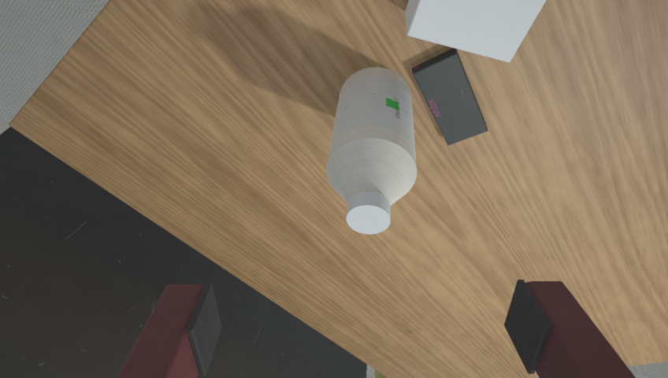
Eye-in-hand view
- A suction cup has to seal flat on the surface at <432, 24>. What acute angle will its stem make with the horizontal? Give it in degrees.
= 90
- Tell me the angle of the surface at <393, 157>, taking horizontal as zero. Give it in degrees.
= 55
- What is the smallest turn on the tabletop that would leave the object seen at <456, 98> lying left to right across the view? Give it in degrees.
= 58
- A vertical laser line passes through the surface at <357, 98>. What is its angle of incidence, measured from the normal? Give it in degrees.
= 90
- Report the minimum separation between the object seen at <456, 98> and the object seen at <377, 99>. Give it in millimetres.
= 10
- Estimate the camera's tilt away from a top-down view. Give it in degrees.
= 45
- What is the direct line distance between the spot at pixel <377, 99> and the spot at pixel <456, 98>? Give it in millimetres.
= 86
